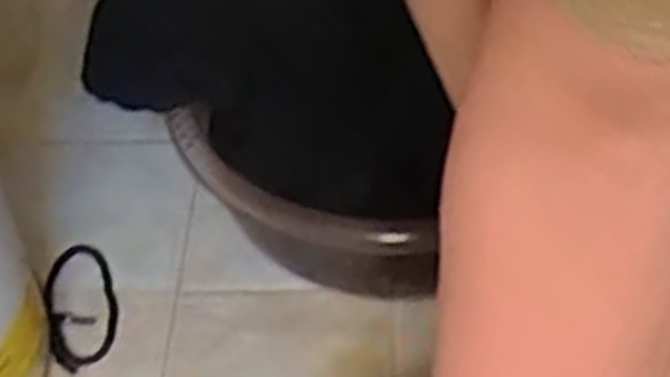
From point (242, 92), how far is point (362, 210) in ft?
0.317

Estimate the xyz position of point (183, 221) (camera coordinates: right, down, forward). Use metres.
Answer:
(-0.110, 0.024, 0.791)

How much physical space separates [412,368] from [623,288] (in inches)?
14.94

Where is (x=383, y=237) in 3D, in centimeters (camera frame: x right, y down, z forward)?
(2.8, 2.8, 63.0)

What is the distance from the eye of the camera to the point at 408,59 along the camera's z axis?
64.3 cm

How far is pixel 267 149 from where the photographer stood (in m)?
0.617

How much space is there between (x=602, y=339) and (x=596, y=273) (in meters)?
0.022

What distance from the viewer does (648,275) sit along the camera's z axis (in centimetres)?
32.3

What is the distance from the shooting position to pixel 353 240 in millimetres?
630

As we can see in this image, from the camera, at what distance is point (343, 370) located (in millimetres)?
683

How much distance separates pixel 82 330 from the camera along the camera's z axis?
72.3 cm

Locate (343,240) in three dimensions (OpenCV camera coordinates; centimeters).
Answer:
(0.5, 3.0, 63.0)

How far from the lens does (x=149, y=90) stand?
69.9 centimetres

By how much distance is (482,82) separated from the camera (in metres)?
0.319

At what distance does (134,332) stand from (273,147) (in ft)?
0.612

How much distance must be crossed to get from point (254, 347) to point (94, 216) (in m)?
0.176

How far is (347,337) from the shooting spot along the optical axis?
70.1cm
